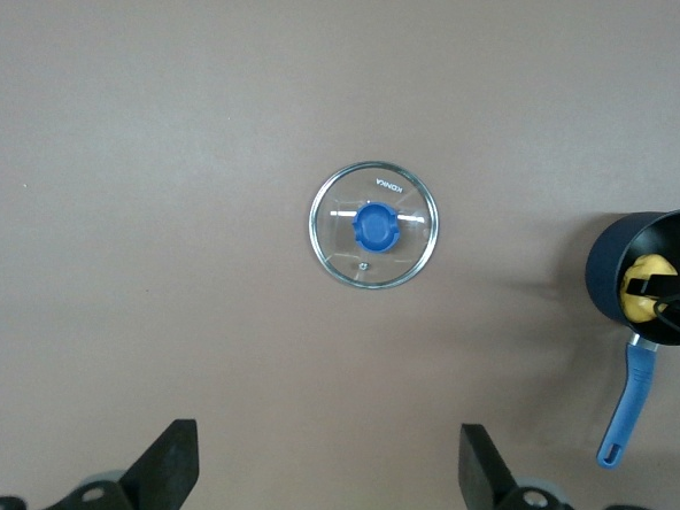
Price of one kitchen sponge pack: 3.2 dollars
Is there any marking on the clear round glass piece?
Small white lettering near its rim
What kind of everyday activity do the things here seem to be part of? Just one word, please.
Cooking
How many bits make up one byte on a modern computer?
Eight bits
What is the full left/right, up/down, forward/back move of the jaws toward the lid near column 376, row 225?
Move the gripper 0.033 m to the right, 0.095 m up and 0.391 m forward.
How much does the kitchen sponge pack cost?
The kitchen sponge pack costs 3.2 dollars.
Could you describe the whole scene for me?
A round glass lid with a blue knob lies on a plain, beige-grey surface. To the right, partly cut off, is a dark blue pot with a blue handle, holding something yellow and something black. Two black gripper fingers reach in from the bottom edge.
